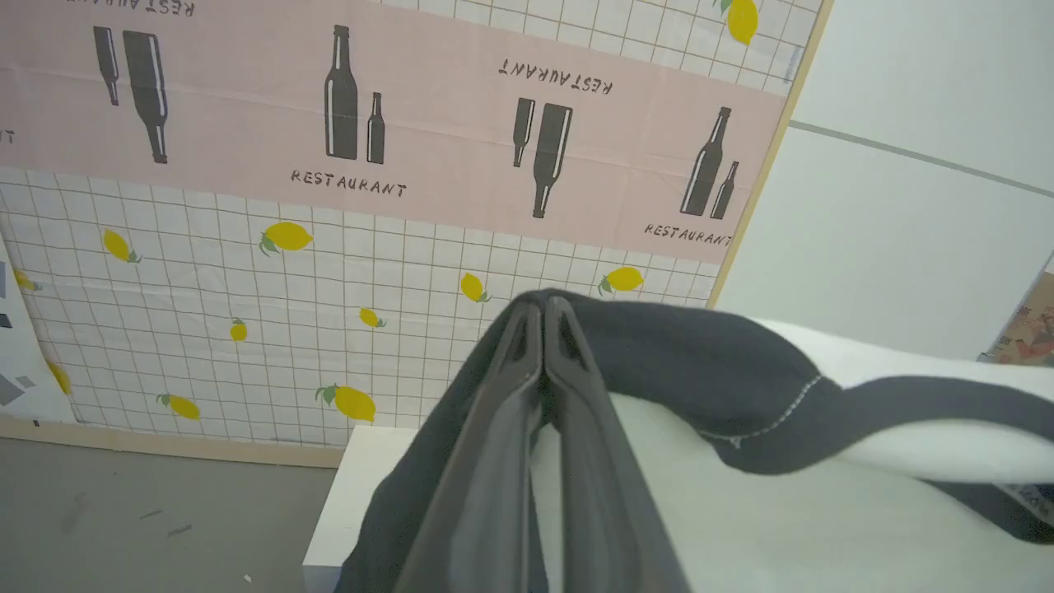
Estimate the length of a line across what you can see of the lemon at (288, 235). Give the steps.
Physical size ≈ 8.1 cm
Edge pixels: (260, 241), (307, 232)
Apparent size = √((307 - 260)² + (241 - 232)²) = 48 px
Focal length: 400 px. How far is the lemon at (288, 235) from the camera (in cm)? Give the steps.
Depth = focal length · physical size / apparent size = 400 · 8.1 / 48 = 67.5 cm
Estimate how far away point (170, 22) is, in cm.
51.8
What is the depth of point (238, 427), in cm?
83.0
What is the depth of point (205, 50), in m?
0.538
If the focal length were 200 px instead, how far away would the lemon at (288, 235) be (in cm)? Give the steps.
Depth = focal length · physical size / apparent size = 200 · 8.1 / 48 = 33.8 cm
